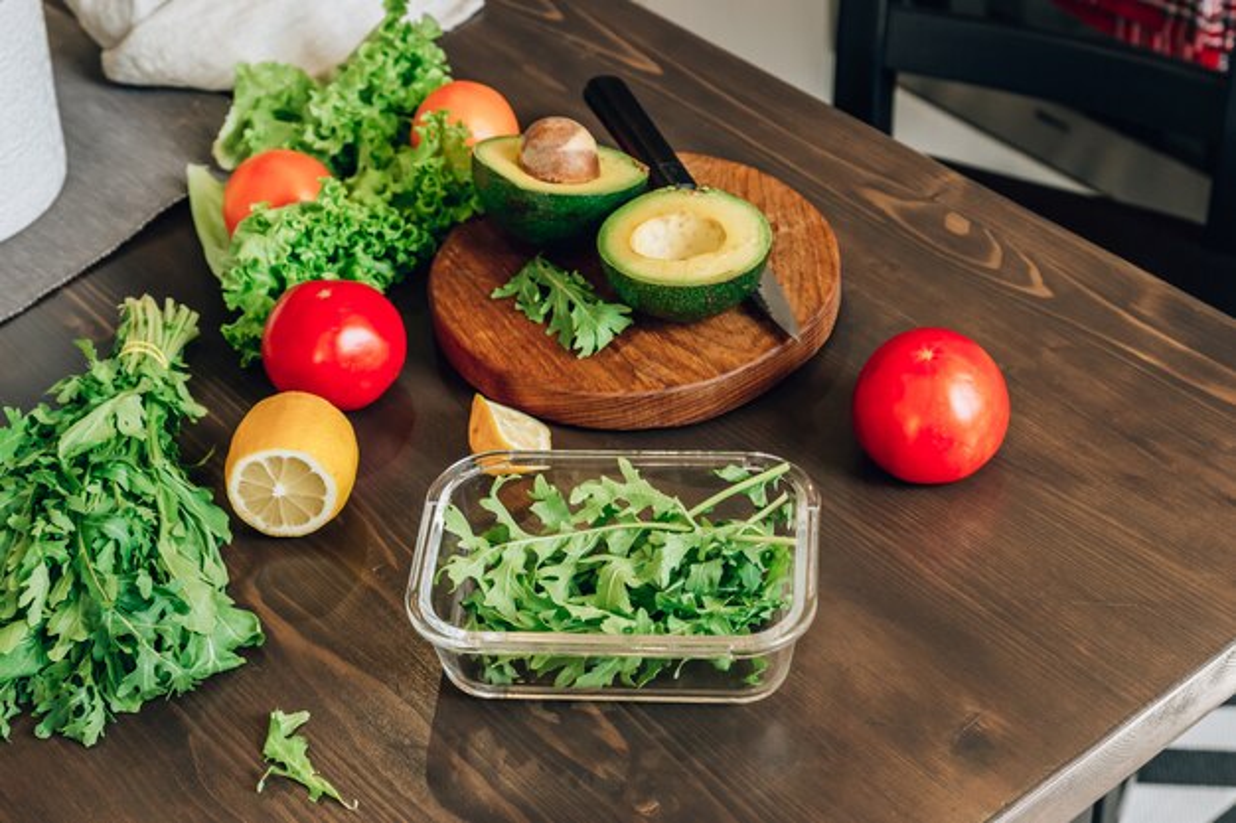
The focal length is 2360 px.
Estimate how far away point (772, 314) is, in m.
1.23
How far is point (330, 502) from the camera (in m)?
1.15
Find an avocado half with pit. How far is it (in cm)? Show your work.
Position in the image: (549, 198)
Edges: (476, 188), (642, 190)
Apparent span = √((642 − 476)² + (190 − 188)²) = 166 px
Real span ≈ 8.8 cm
Distance from the camera = focal length × real span / apparent span = 2360 × 8.8 / 166 = 125.1 cm
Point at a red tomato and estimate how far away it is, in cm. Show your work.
Position in the image: (930, 407)
Edges: (861, 372), (1000, 443)
Apparent span = √((1000 − 861)² + (443 − 372)²) = 156 px
Real span ≈ 7.5 cm
Distance from the camera = focal length × real span / apparent span = 2360 × 7.5 / 156 = 113.5 cm
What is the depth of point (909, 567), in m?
1.12
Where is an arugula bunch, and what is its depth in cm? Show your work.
Position in the image: (622, 571)
Edges: (453, 587), (792, 543)
Apparent span = √((792 − 453)² + (587 − 543)²) = 342 px
Real span ≈ 15.3 cm
Distance from the camera = focal length × real span / apparent span = 2360 × 15.3 / 342 = 105.6 cm
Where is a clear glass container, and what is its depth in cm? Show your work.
Position in the image: (684, 654)
Edges: (411, 575), (814, 595)
Apparent span = √((814 − 411)² + (595 − 575)²) = 403 px
Real span ≈ 18.1 cm
Distance from the camera = focal length × real span / apparent span = 2360 × 18.1 / 403 = 106.0 cm
